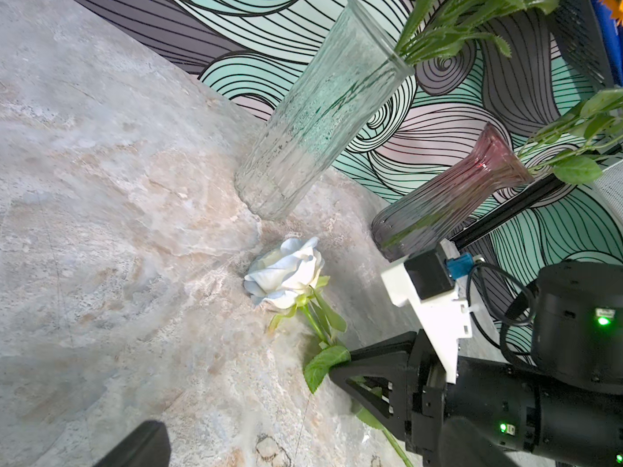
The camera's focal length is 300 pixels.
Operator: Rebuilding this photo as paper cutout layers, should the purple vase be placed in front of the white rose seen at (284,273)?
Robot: no
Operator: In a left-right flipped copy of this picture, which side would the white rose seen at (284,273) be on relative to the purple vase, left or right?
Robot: right
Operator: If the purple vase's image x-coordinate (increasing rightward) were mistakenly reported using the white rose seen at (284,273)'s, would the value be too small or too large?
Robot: too small
